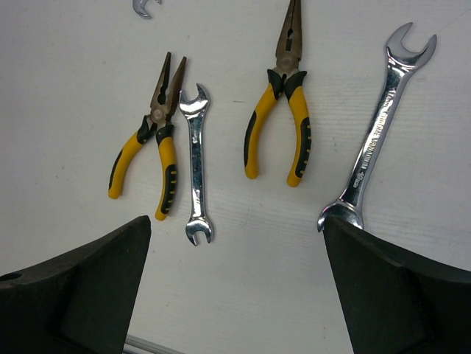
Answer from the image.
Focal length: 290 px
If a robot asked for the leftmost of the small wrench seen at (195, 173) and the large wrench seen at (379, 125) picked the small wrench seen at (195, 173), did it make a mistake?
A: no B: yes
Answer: A
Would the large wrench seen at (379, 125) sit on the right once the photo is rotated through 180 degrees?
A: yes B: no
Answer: B
